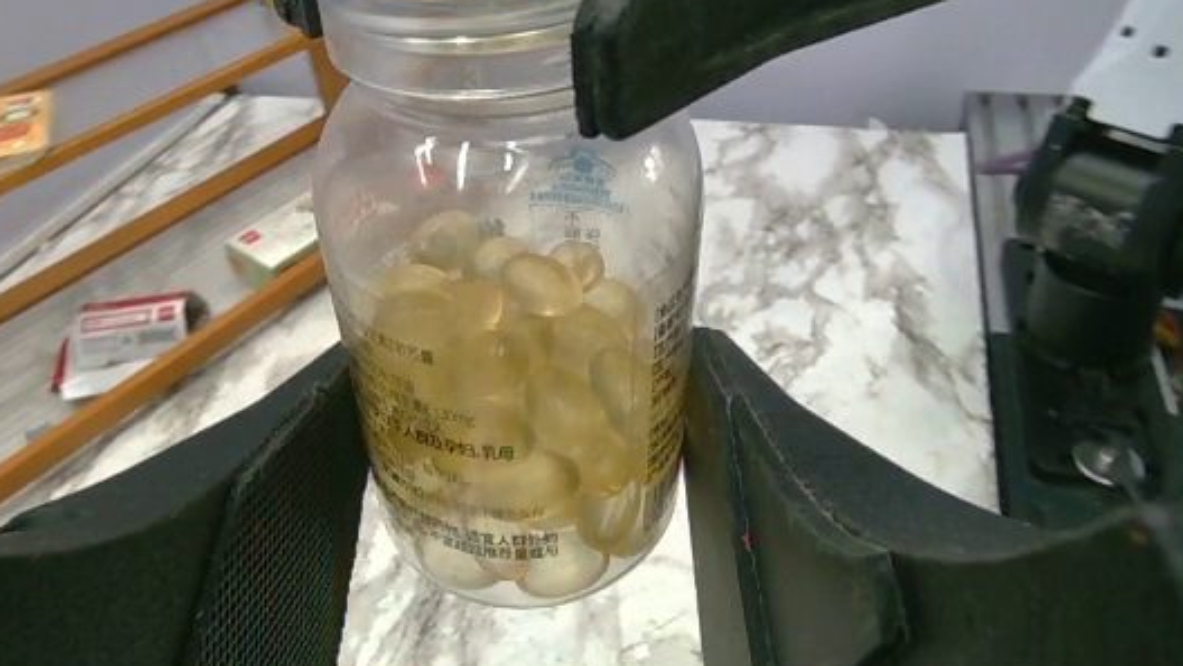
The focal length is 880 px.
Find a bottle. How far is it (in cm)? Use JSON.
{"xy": [511, 254], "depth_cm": 9.8}
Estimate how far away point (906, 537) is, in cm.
6.6
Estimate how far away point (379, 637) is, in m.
0.401
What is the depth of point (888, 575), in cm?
5.7
